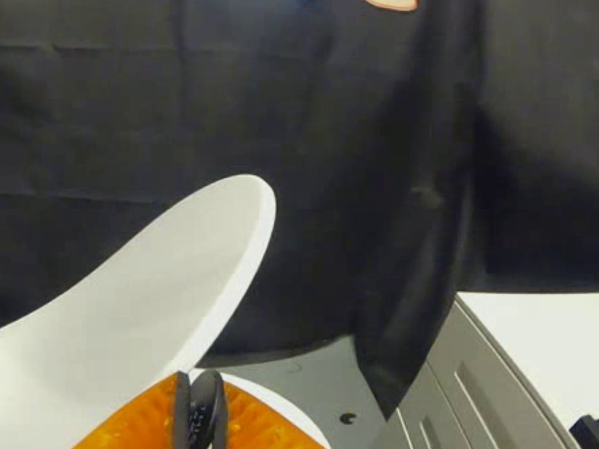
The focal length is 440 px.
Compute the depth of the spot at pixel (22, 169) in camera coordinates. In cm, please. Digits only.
85.1
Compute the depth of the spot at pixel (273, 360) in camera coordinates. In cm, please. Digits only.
116.8
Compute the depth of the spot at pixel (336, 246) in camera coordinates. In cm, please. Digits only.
121.2
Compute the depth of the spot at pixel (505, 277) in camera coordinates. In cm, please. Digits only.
104.7
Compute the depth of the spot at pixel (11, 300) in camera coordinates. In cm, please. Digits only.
94.1
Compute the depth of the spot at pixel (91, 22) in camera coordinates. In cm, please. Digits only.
79.7
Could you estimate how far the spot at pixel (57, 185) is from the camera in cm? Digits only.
89.0
